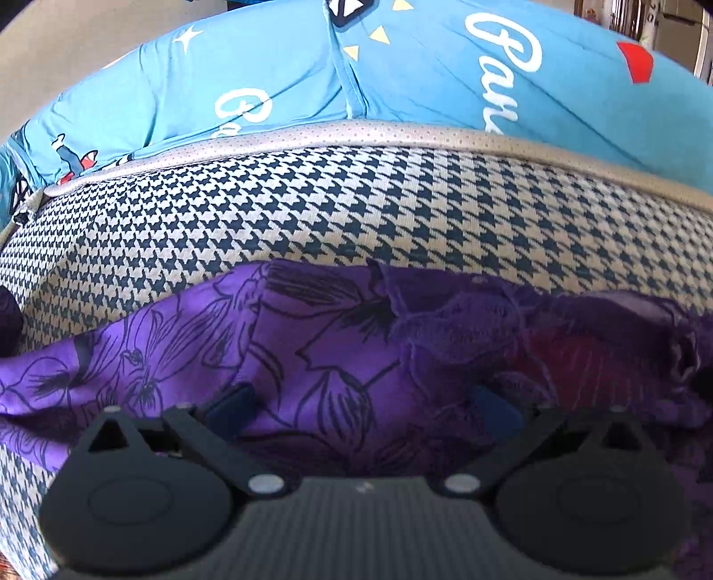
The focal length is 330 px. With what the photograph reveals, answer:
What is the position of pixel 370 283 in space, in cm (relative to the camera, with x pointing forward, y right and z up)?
(16.2, 0.3, 1.2)

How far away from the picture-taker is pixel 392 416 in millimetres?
135

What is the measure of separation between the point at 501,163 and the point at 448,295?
0.657ft

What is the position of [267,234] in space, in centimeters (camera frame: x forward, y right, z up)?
(24.3, -7.4, 5.6)

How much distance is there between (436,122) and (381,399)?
0.29m

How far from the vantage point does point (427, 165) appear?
0.28m

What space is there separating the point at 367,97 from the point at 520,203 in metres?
0.19

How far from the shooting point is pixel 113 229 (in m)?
0.28

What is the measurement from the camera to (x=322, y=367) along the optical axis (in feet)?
0.47

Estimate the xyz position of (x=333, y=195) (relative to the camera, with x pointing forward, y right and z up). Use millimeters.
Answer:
(261, -25, 92)

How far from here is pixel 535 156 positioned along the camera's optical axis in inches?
10.86

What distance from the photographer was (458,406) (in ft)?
0.44

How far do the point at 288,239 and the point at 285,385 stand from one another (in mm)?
130

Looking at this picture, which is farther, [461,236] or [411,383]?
[461,236]

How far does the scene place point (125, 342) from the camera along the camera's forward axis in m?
0.19

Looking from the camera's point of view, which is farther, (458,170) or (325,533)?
(458,170)

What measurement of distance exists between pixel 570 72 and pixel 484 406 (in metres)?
0.35

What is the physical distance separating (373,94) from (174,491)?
35.3cm

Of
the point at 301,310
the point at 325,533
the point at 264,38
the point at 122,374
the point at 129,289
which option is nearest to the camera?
the point at 325,533

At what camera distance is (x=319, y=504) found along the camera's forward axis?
0.05 meters

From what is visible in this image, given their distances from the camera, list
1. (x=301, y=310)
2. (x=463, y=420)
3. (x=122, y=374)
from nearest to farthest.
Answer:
(x=463, y=420)
(x=301, y=310)
(x=122, y=374)

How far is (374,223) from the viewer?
0.24m

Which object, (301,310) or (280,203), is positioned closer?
(301,310)
